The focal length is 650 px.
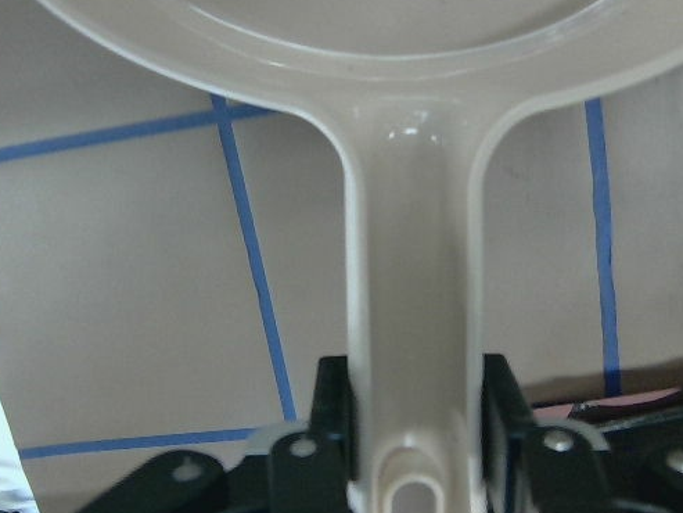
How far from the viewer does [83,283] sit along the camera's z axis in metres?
0.49

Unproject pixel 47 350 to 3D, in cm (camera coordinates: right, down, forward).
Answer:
(-22.9, 7.3, 51.7)

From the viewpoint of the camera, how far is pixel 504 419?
0.12 meters

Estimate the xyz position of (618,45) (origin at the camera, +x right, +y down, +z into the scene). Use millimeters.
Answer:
(75, -57, 171)

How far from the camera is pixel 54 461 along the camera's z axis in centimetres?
54.8

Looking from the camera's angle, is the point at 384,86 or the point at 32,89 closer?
the point at 384,86

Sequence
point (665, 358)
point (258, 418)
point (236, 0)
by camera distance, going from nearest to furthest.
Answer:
1. point (236, 0)
2. point (665, 358)
3. point (258, 418)

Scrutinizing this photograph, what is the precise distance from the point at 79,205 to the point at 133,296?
0.250 feet

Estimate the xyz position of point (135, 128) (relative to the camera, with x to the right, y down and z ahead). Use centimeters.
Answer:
(-14.3, -8.9, 45.1)

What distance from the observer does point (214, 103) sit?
438 mm

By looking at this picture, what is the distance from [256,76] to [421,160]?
50mm

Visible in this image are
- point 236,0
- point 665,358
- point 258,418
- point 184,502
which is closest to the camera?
point 184,502

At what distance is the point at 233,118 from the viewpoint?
0.44m

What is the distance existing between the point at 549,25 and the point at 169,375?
0.40m

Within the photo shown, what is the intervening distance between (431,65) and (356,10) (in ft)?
0.10

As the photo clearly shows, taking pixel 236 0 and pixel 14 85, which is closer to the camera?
pixel 236 0

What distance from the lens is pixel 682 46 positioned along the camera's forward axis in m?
0.15

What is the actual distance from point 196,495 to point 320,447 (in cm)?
2.2

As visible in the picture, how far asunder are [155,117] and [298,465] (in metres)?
0.38

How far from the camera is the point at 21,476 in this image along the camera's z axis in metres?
0.63

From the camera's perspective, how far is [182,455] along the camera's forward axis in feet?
0.35

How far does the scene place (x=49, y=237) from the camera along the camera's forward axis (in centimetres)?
48.7

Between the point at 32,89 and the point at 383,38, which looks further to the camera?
the point at 32,89
